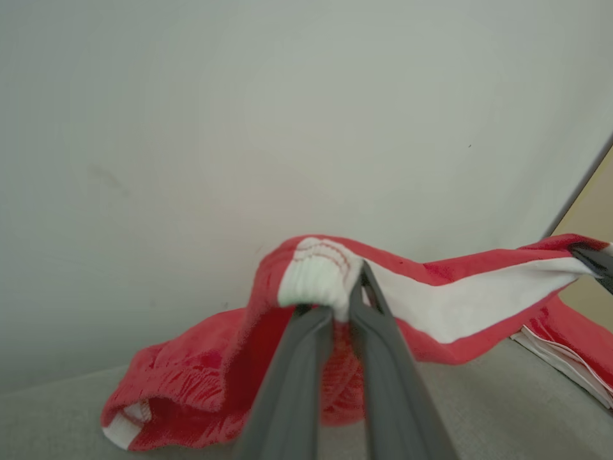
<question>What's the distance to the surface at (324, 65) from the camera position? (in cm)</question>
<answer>Depth: 33.9 cm.</answer>
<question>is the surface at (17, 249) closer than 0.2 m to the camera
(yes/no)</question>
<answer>no</answer>
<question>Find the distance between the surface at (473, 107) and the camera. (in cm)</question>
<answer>Somewhere near 52.3 cm.</answer>
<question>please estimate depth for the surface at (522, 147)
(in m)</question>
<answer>Looks like 0.677 m.</answer>
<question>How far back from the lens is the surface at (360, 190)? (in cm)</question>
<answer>The camera is 45.9 cm from the surface at (360, 190).</answer>
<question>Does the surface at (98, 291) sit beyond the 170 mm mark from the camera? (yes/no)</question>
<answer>yes</answer>
